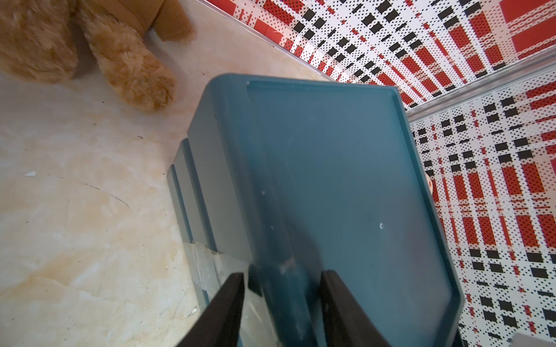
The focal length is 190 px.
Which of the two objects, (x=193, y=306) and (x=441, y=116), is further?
(x=441, y=116)

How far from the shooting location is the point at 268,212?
0.079m

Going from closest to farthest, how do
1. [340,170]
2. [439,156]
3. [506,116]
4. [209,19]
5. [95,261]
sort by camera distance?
[340,170] < [95,261] < [209,19] < [506,116] < [439,156]

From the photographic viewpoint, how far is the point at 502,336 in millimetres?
477

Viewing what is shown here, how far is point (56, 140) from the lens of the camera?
0.210 metres

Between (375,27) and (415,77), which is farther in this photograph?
(415,77)

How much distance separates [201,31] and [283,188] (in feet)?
1.206

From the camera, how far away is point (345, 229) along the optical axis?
117mm

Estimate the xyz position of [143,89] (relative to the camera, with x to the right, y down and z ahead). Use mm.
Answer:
(-157, -89, 227)

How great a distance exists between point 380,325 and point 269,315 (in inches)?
3.21

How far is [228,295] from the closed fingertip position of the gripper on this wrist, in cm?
2.9

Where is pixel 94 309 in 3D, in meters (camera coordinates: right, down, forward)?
(-0.190, 0.134, 0.201)

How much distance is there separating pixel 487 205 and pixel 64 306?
0.855 metres

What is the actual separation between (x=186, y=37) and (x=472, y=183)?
30.96 inches

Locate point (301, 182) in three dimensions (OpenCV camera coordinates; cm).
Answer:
(1.3, 0.5, 10.6)

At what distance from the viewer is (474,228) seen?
0.545 m

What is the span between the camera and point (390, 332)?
12.0 cm

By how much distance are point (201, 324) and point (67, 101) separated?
0.295 m

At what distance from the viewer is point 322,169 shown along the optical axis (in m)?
0.117

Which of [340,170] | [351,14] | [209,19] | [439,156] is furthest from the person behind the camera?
[439,156]

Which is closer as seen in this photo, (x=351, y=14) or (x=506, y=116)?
(x=351, y=14)

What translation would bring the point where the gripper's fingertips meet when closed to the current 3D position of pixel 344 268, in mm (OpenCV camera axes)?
(37, 1, 14)

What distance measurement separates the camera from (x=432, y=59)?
1.660 feet

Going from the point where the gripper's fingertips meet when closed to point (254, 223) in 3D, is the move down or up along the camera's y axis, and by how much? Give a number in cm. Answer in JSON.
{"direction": "up", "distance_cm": 3.1}

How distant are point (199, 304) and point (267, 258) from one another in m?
0.234

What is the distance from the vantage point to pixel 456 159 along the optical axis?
1.961 ft

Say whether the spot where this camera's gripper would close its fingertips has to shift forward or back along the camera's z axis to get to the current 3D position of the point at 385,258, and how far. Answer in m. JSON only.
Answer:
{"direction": "forward", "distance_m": 0.039}
